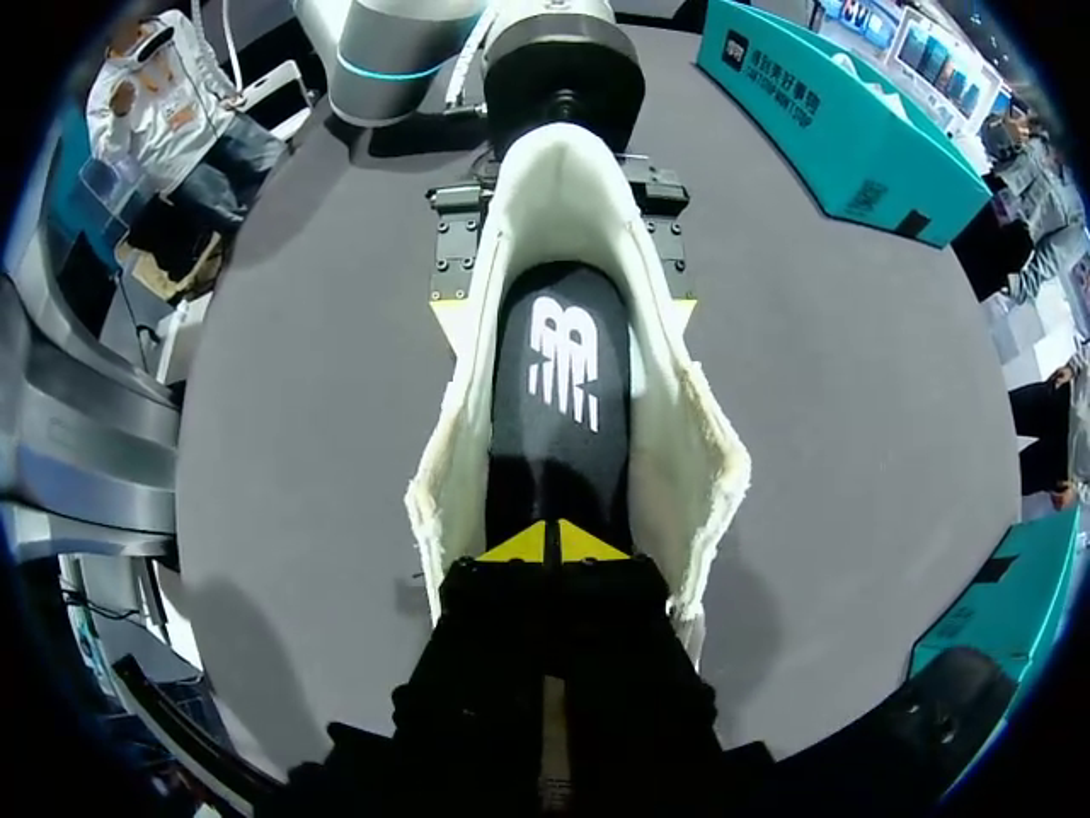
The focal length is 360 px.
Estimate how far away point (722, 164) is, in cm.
25.9
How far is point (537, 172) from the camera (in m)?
0.100
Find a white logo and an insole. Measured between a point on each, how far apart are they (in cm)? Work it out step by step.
White logo: pixel (562, 333), depth ≈ 15.7 cm
Insole: pixel (562, 382), depth ≈ 15.1 cm
Offset in the image plane ≈ 2.2 cm
Depth offset = 15.7 - 15.1 = 0.6 cm
Straight-line distance = sqrt(offset in the image plane^2 + depth offset^2) = sqrt(2.2^2 + 0.6^2) = 2.3 cm
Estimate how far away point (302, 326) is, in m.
0.216
